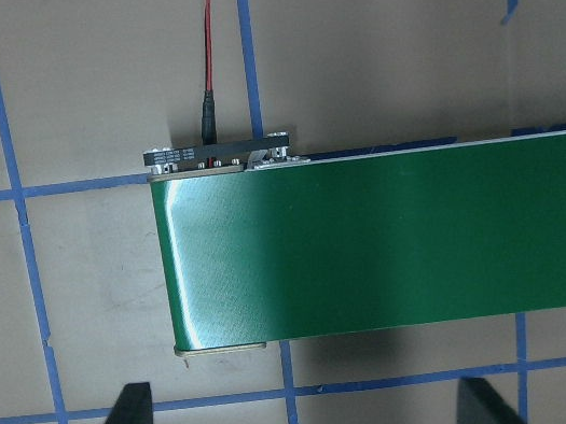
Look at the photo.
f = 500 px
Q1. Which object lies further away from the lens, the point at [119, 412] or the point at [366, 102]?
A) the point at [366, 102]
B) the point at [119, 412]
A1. A

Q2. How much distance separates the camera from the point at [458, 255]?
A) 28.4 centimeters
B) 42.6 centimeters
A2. B

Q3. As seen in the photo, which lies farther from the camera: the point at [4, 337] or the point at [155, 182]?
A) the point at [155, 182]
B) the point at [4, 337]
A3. B

